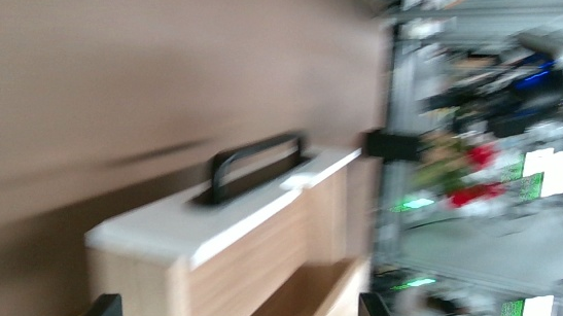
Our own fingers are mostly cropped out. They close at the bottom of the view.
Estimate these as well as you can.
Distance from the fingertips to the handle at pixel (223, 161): eighteen centimetres.
